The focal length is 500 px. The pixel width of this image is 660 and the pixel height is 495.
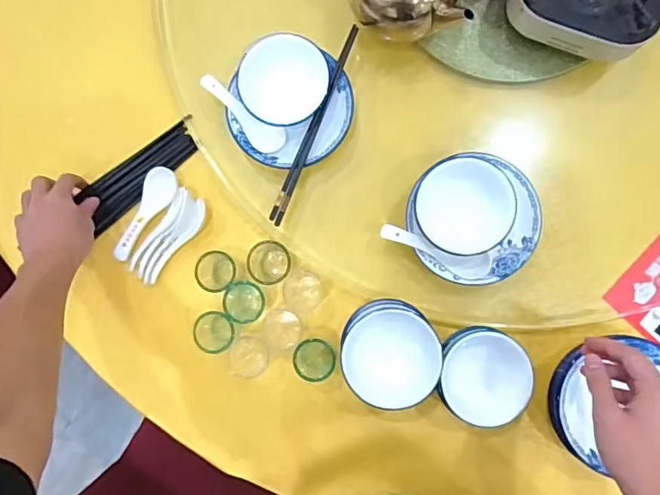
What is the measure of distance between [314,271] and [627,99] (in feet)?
1.584

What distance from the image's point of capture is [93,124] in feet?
2.547

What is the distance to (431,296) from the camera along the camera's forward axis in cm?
65.1

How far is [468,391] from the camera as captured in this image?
0.576 meters

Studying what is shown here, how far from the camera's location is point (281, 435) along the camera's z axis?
0.653 m

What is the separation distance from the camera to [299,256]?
2.173 ft

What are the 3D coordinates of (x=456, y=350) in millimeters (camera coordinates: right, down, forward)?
(149, 121, 581)

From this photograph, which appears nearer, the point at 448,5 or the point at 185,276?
the point at 448,5

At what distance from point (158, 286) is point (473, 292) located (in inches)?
16.59

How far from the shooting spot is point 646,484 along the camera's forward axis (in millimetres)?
409

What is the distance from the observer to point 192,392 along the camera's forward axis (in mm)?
667

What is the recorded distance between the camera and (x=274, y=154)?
0.638m

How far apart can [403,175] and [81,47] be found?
52.9 centimetres

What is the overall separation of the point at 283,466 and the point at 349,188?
0.379 metres

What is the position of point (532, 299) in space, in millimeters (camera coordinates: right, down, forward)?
(262, 68, 643)

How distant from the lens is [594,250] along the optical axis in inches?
25.76

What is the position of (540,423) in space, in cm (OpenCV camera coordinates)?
(27.2, 22.8, 64.1)

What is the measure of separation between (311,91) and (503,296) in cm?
35.8

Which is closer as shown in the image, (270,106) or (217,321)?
(270,106)

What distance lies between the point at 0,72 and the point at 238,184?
1.218 feet

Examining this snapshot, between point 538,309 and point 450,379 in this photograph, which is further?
point 538,309
